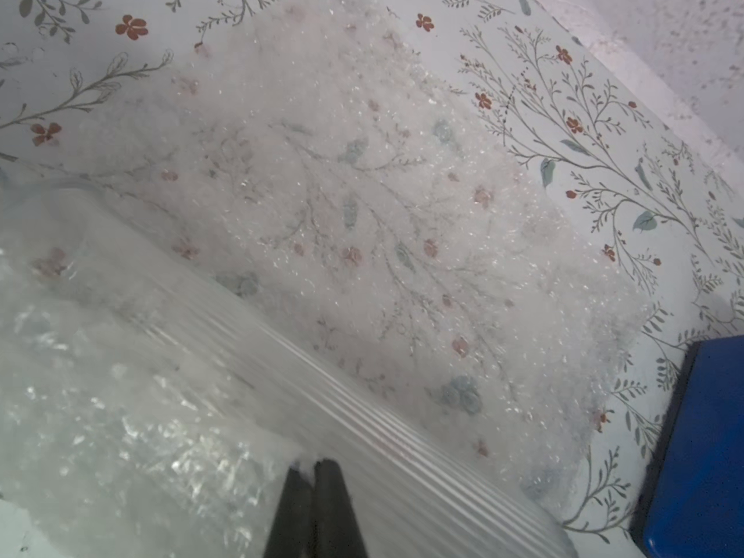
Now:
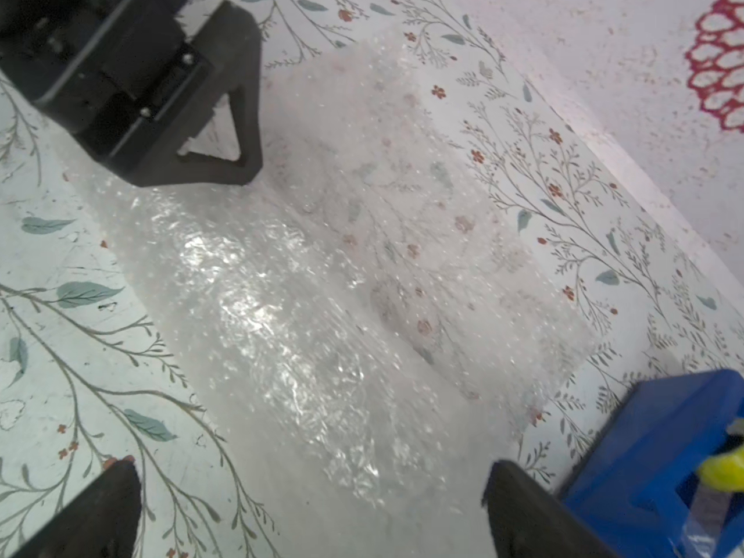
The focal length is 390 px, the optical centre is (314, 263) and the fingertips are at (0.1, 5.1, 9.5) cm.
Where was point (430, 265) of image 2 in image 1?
[454, 260]
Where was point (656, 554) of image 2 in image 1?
out of view
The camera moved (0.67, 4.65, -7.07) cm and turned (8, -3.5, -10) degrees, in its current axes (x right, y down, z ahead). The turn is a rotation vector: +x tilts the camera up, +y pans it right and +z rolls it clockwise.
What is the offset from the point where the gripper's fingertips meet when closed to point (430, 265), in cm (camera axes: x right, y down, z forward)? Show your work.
Same point in image 1: (454, 260)
Lens distortion: small
With the camera's turn undone = (454, 260) rotated by (-8, 3.5, 10) degrees = (477, 343)
Parallax in y = 343 - 265 = 78 px
Pixels from centre = 343 - 263 = 80 px
Depth = (focal length · move down - pixels from centre · move ahead) / parallax = (390 · 4.65 - 80 · (-7.07)) / 78 = (1813.5 - (-565.6)) / 78 = 2379.1 / 78 = 30.5 cm
Right of the camera = (x - centre x) · depth / focal length = (430 - 314) · 30.5 / 390 = 9.1 cm
Down from the camera = (y - centre y) · depth / focal length = (265 - 263) · 30.5 / 390 = 0.2 cm
From the fingertips = (right, down, depth) - fingertips = (9.1, 0.2, 30.5) - (0.1, 5.1, 9.5) = (9.0, -4.9, 21.0) cm
Between the fingers? no
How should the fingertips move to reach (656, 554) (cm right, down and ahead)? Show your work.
Same point in image 1: out of view, so can't triangulate
Depth by eye ≈ 20.2 cm
Right of the camera ≈ 17.7 cm
Down from the camera ≈ 14.1 cm
From the fingertips = (right, down, depth) - fingertips = (17.7, 14.1, 20.2) - (0.1, 5.1, 9.5) = (17.6, 9.0, 10.7) cm
Between the fingers? no
